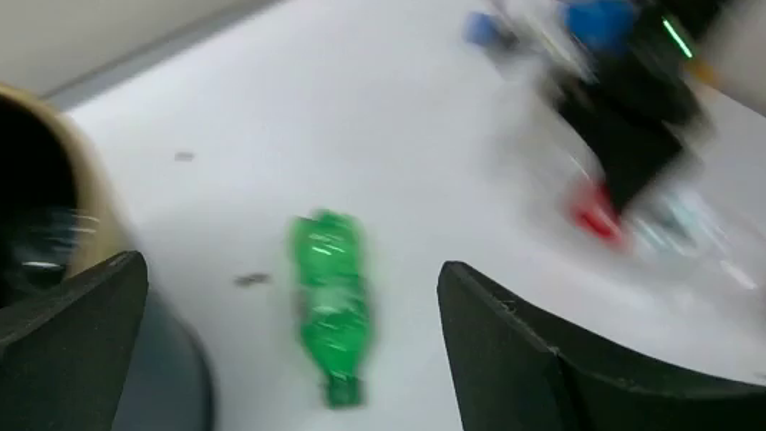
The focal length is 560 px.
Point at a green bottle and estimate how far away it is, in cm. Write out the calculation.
Position in the image: (335, 331)
Edges: (323, 211), (342, 407)
Apparent size = √((342 - 323)² + (407 - 211)²) = 197 px
True size ≈ 16.0 cm
Distance = focal length × true size / apparent size = 560 × 16.0 / 197 = 45.5 cm
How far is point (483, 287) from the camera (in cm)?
11.8
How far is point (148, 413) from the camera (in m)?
0.32
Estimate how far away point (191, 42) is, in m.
0.69
